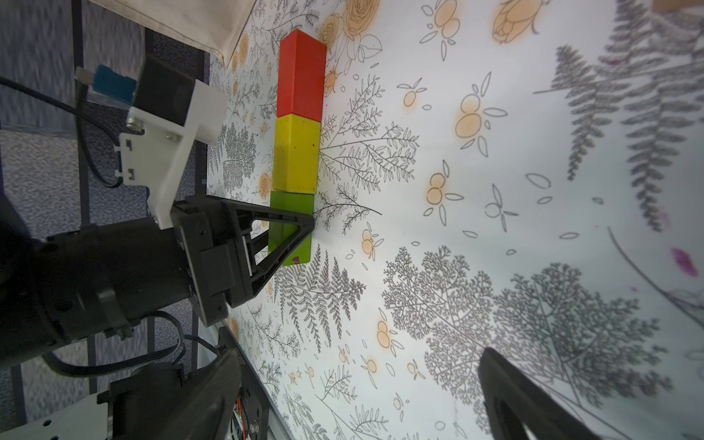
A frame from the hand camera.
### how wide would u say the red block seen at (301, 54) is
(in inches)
Roughly 1.5 inches.

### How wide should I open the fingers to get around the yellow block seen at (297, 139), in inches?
Roughly 1.5 inches.

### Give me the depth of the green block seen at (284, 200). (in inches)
Roughly 8.3 inches.

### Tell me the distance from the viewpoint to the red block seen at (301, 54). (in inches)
Roughly 7.8 inches.

